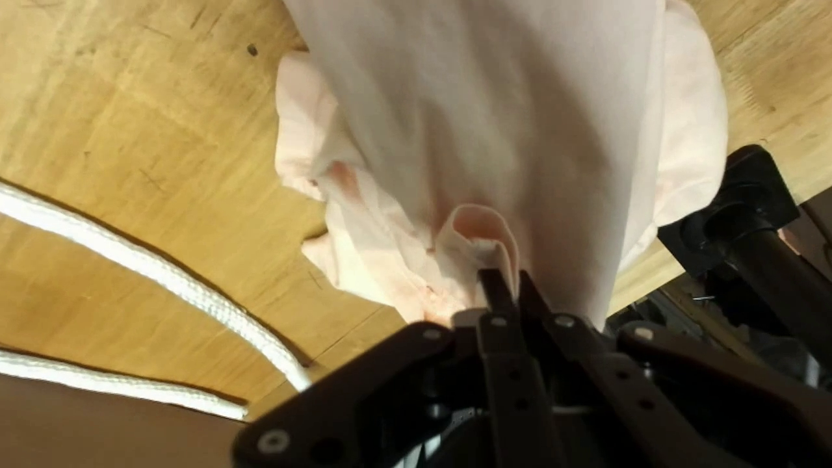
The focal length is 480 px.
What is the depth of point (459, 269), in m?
0.169
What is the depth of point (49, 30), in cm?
19.7
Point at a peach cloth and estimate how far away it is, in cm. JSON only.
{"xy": [504, 134], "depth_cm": 16.5}
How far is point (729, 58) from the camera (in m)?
0.244
